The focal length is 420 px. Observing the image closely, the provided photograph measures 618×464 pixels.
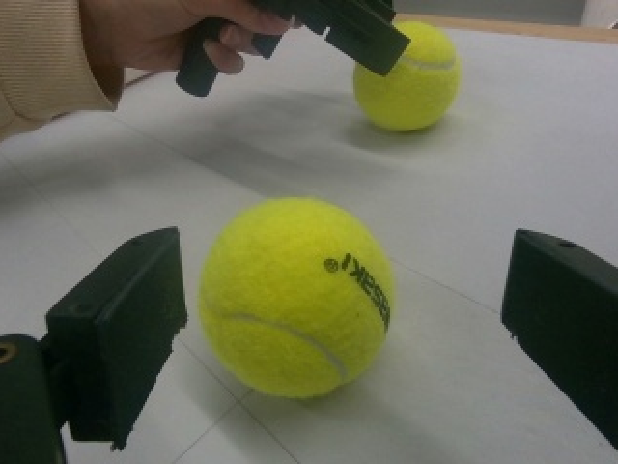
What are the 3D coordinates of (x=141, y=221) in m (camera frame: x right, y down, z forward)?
(-0.102, -0.006, 0.254)

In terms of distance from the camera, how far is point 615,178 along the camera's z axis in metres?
0.219

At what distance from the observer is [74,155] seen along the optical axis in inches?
13.17

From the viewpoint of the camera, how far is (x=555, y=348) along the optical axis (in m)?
0.083

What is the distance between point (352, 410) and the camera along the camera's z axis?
147 mm

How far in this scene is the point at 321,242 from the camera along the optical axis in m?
0.120

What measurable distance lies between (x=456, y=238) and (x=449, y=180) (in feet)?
0.158

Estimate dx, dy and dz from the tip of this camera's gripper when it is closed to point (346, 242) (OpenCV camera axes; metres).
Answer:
(0.003, -0.003, 0.010)

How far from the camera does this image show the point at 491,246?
19.6 centimetres

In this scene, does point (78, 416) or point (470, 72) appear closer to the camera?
point (78, 416)

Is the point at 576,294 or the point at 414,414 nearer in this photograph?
the point at 576,294

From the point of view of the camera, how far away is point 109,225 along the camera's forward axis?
0.843 ft

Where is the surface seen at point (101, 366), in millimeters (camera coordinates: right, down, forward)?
(-33, 21, 65)

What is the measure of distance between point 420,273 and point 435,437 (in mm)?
73

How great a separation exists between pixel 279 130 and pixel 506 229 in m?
0.180

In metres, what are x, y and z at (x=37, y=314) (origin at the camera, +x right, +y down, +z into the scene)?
(-0.136, 0.041, 0.208)

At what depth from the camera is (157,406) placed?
160mm

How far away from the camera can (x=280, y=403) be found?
0.505ft

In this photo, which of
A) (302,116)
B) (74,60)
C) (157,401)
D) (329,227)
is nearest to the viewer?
(329,227)

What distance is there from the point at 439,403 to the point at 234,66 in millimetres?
233

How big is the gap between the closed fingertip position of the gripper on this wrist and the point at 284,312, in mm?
22

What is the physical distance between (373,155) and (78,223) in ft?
0.632

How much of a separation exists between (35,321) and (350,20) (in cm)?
21.7

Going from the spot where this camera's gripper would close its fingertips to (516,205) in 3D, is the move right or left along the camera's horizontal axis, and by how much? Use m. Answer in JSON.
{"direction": "right", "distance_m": 0.098}

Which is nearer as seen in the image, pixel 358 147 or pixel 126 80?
pixel 358 147

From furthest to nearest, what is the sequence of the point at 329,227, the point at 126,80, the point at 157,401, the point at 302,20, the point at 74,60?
the point at 126,80
the point at 74,60
the point at 302,20
the point at 157,401
the point at 329,227

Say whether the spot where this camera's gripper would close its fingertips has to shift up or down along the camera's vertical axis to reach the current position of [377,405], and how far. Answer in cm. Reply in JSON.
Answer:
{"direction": "down", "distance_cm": 5.4}
